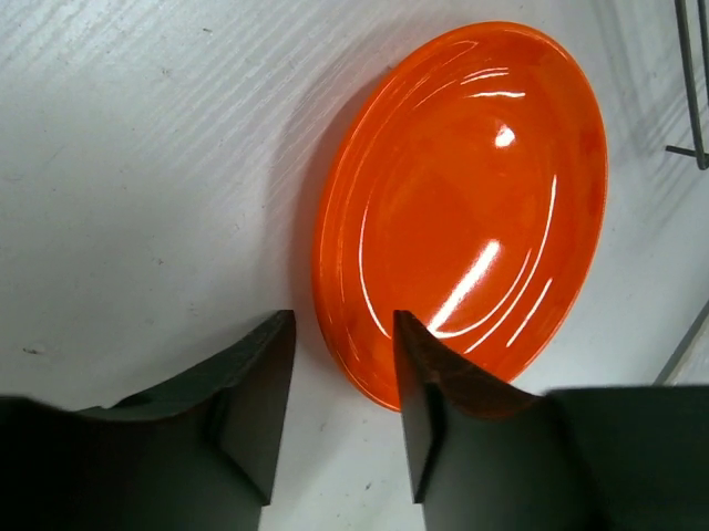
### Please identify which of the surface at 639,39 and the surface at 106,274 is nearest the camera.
The surface at 106,274

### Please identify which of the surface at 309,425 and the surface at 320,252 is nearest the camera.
The surface at 320,252

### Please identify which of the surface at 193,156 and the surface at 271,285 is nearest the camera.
The surface at 193,156

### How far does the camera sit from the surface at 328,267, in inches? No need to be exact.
5 inches

